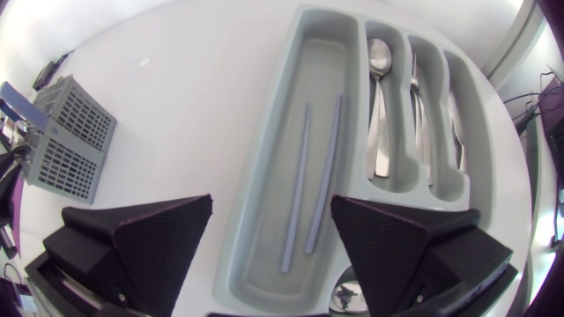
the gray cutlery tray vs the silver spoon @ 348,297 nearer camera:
The silver spoon
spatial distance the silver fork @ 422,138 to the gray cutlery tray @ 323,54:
176 mm
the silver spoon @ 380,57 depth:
224 mm
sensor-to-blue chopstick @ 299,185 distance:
189 mm
